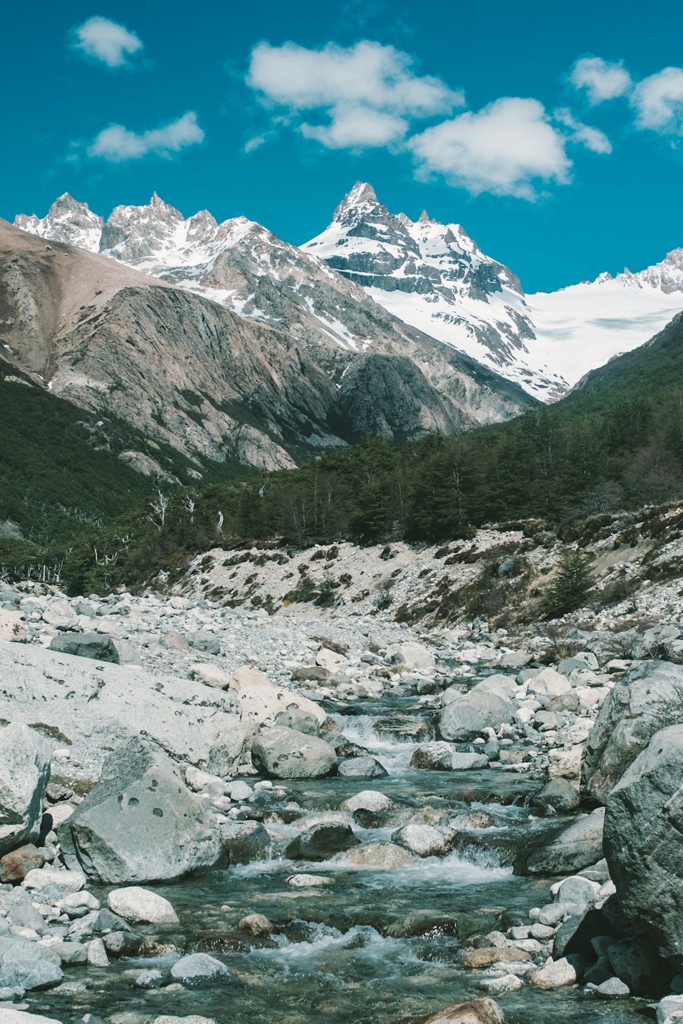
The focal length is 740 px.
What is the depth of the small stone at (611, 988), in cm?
752.3
